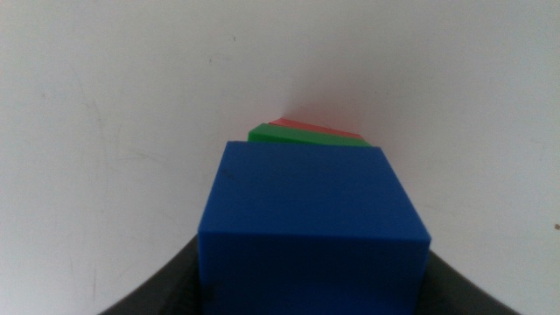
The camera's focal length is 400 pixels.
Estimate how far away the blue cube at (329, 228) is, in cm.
8.9
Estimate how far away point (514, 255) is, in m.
0.246
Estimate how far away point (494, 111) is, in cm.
22.8
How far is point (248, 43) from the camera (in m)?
0.235
